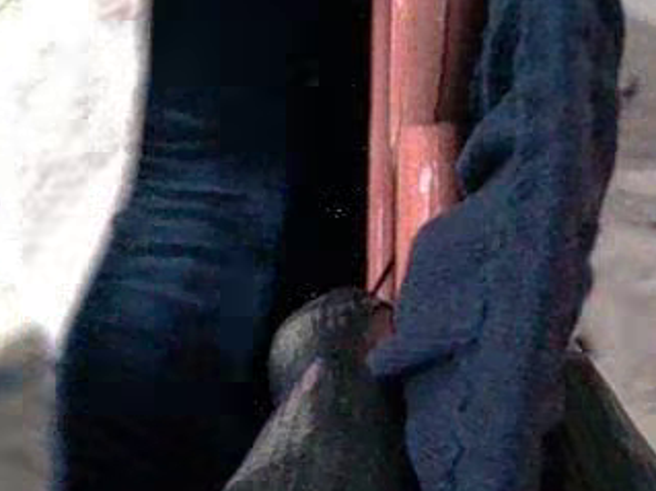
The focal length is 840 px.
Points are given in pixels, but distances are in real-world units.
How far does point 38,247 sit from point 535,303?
1.000 metres

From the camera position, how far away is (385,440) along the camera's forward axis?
6.4 cm

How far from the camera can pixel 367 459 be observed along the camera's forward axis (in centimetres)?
6.2

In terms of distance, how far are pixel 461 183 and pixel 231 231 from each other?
79mm

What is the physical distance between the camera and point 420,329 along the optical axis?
0.219 feet

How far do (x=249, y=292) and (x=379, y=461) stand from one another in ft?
0.266

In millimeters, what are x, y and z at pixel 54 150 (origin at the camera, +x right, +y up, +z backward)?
(-346, 118, -1069)

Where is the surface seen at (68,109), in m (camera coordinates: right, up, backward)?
(-0.339, 0.175, -1.109)

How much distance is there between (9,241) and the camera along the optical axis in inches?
39.00

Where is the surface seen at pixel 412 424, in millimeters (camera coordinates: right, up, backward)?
(7, -14, -65)

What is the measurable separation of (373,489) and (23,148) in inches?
42.77

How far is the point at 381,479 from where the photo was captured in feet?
0.200

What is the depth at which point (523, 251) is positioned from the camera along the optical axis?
59 millimetres

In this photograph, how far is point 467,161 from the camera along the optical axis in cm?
7.1

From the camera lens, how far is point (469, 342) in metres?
0.061

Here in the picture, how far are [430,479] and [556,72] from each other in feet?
0.104

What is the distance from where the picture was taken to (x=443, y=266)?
67 mm
